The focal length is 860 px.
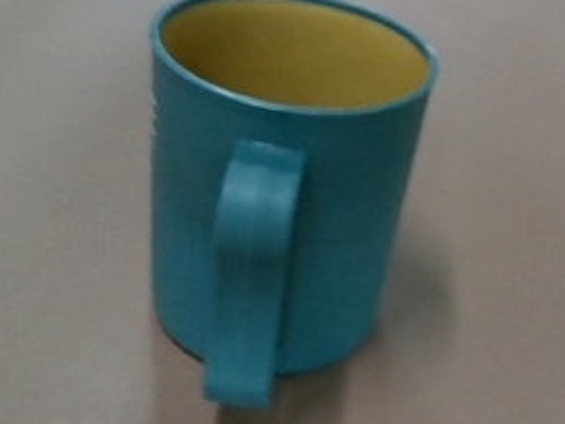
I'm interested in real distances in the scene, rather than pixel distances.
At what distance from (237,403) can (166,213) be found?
5.9 centimetres

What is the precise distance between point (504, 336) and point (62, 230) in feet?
0.53

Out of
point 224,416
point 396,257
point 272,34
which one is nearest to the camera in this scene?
point 224,416

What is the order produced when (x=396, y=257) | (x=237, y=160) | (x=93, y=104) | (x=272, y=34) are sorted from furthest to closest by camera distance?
(x=93, y=104), (x=396, y=257), (x=272, y=34), (x=237, y=160)

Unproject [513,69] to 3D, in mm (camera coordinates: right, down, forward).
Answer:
(135, -84, 489)

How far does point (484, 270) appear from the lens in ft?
1.06

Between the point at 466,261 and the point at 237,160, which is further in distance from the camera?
the point at 466,261

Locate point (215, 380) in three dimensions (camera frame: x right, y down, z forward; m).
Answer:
(-0.017, 0.044, 0.231)

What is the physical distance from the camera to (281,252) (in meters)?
0.21

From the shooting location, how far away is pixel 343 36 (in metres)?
0.28

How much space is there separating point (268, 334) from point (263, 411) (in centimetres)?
4.2

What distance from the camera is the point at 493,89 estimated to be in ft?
1.51

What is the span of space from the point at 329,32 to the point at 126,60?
0.18 meters

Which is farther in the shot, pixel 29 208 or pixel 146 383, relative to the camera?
pixel 29 208

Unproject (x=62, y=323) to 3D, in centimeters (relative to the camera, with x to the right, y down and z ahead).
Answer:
(-6.7, 3.5, 28.0)

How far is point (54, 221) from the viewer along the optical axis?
0.32m

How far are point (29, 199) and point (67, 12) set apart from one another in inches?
6.86

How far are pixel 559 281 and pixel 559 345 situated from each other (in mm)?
38

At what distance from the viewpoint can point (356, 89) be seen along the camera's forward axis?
0.28 m

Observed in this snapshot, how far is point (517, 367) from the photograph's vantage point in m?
0.28

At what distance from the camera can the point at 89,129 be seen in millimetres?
377

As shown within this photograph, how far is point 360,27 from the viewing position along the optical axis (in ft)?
0.90
